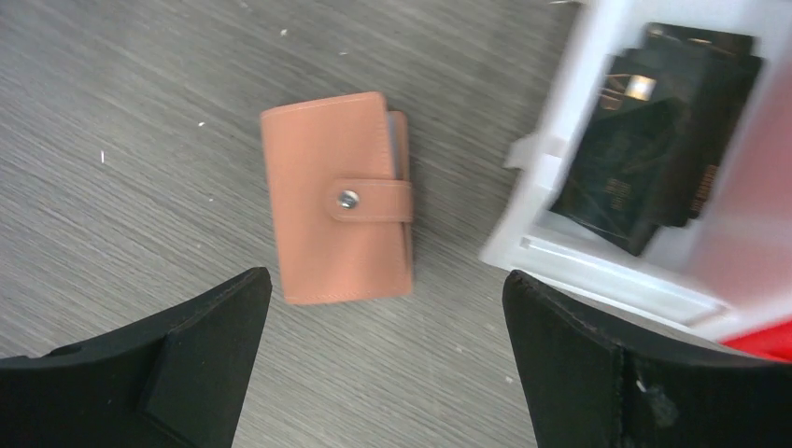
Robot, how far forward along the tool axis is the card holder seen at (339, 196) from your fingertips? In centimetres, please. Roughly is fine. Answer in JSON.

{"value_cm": 6}

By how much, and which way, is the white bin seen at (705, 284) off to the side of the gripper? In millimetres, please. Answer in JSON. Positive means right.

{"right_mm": 157}

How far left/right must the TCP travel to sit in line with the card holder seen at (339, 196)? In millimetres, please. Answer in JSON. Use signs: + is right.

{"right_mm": -22}

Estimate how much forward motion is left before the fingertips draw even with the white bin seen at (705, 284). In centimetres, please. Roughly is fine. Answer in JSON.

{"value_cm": 2}

